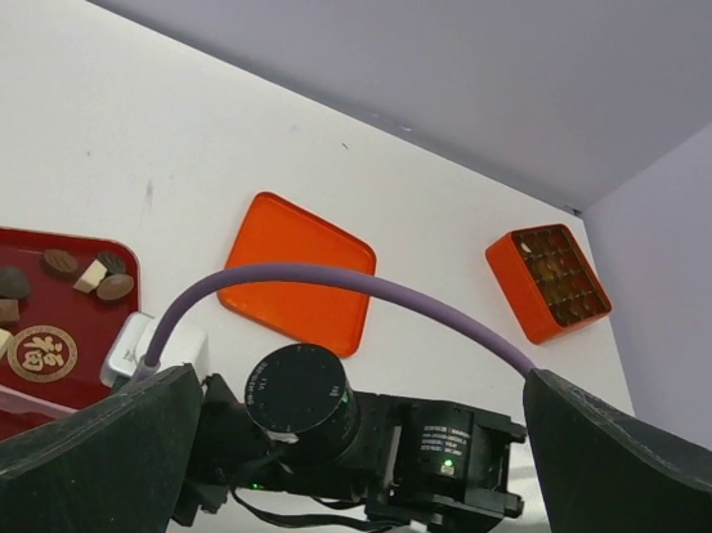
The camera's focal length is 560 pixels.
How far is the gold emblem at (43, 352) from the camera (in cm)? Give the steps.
True size ≈ 5.3 cm
Edge pixels: (43, 326), (43, 381)
Size in pixels = 381 - 326 = 55 px
Distance from the camera = focal length * true size / size in pixels = 560 * 5.3 / 55 = 54.0 cm
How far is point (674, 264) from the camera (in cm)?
101.5
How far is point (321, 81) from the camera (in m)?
0.865
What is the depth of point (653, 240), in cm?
105.9
